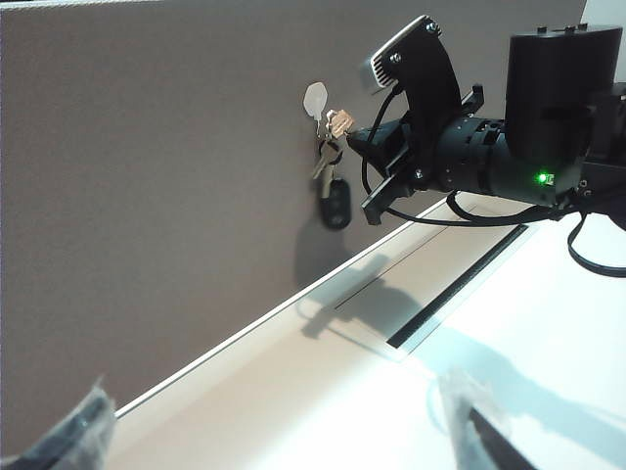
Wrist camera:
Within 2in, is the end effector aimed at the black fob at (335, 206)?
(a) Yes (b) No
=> (b) No
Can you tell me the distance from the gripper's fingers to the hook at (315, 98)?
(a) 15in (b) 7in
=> (a) 15in
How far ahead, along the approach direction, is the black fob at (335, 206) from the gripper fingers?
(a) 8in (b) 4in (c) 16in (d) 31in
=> (c) 16in
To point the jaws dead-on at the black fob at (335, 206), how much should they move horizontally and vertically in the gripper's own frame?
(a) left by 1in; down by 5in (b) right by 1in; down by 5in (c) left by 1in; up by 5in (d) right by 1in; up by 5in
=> (b) right by 1in; down by 5in
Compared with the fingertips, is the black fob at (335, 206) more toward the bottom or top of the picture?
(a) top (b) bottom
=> (a) top
